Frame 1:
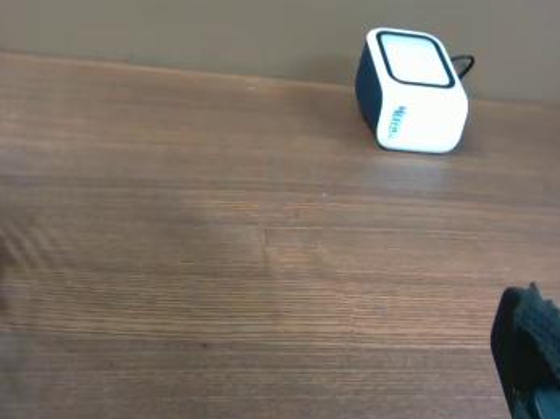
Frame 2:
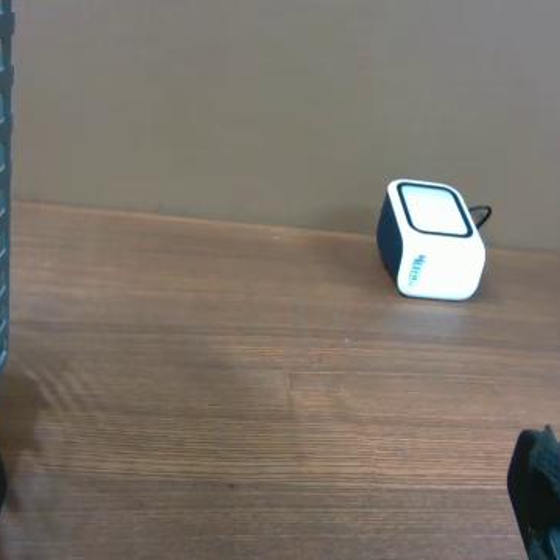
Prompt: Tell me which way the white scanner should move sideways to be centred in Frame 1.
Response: Left

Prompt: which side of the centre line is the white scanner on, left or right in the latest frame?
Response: Right

